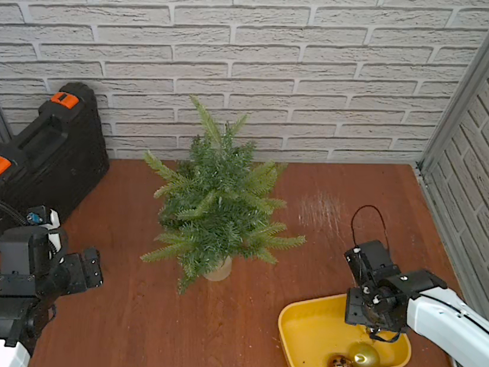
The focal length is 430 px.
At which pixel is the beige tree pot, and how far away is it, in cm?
(224, 270), 97.0 cm
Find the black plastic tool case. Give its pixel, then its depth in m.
(52, 160), 0.935 m
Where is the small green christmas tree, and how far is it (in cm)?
(212, 210), 82.8 cm
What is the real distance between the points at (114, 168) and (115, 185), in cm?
5.7
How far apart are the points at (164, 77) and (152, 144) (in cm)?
22.3
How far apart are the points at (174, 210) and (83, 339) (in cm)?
33.8
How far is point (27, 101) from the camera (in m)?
1.118
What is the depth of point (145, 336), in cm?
91.2
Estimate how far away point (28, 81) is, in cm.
106.8
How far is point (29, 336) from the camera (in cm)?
52.5
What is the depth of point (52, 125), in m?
0.933
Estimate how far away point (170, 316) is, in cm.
94.1
